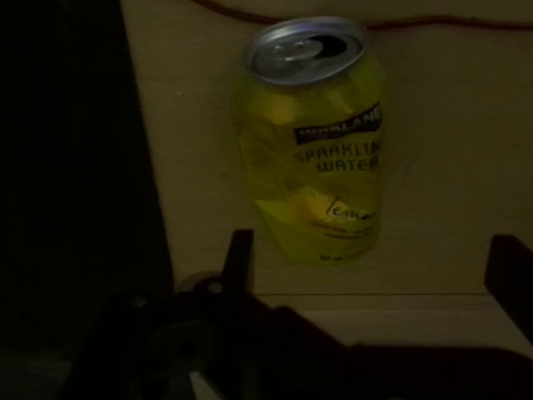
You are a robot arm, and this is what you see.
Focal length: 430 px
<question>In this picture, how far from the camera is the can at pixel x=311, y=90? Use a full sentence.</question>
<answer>The can at pixel x=311, y=90 is at a depth of 17.2 centimeters.</answer>
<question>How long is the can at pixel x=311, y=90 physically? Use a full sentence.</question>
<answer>Tip to tip, the can at pixel x=311, y=90 measures about 12.5 centimeters.</answer>
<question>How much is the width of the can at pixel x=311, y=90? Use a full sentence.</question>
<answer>Width-wise, the can at pixel x=311, y=90 comes in at 6.6 centimeters.</answer>
